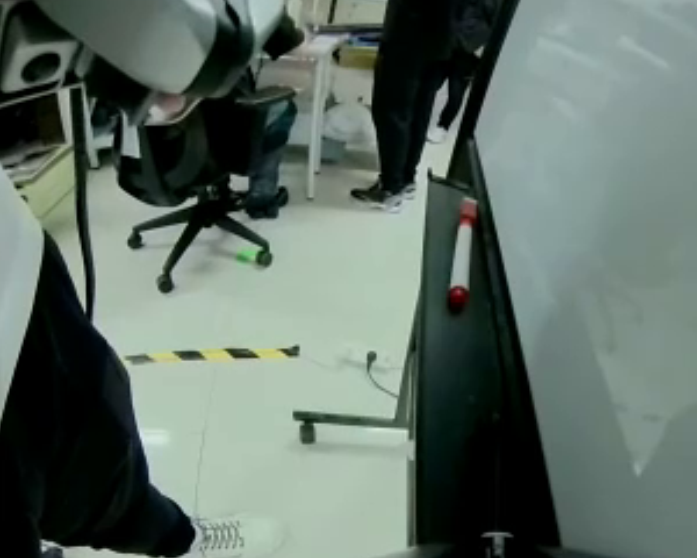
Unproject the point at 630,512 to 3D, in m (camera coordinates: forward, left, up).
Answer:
(0.051, -0.062, -0.054)

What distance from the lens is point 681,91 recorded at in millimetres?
64

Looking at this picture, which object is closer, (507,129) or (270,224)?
(507,129)

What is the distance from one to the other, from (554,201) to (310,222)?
4.932 feet

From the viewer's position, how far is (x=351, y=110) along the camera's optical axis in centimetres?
188.8

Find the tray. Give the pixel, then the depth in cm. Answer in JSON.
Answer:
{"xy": [447, 445], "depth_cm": 12.3}

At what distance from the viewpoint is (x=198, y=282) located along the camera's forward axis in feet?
4.446

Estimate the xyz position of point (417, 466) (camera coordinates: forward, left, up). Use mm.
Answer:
(118, -22, -69)

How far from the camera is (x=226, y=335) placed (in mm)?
1163

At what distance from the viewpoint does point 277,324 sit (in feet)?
3.899

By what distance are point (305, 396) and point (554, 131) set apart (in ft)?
3.095

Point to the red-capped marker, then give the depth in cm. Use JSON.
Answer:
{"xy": [458, 263], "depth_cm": 20.0}

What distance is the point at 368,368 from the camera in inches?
40.99

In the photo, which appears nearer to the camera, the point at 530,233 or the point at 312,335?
the point at 530,233

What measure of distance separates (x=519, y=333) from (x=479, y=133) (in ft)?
0.995

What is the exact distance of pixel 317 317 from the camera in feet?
3.947

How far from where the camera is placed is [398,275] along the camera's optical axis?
1354 millimetres

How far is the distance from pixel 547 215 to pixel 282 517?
859 millimetres

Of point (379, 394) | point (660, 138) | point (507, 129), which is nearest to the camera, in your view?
point (660, 138)
